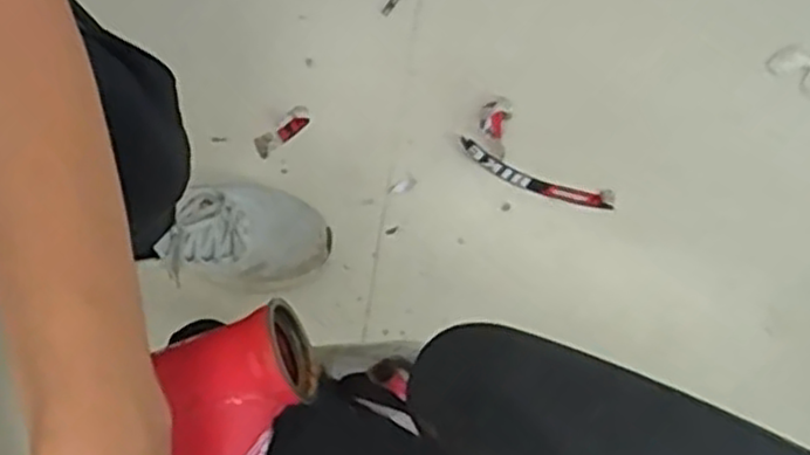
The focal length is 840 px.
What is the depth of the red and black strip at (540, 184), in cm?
89.7
